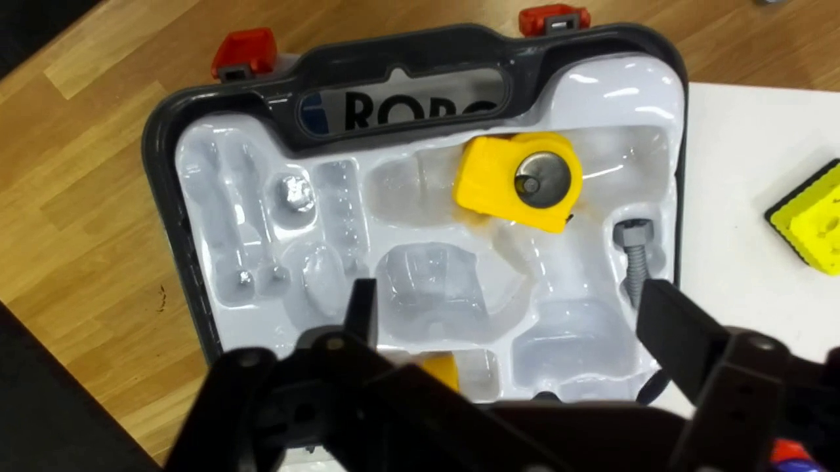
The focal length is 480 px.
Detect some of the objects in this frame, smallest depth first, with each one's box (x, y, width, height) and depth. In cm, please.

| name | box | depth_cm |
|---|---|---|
| red and blue object | [211, 28, 66, 51] | 25.9 |
| gray plastic bolt | [613, 219, 41, 90] | 25.9 |
| yellow plastic object | [453, 132, 130, 101] | 26.1 |
| black tool case | [142, 24, 546, 378] | 27.1 |

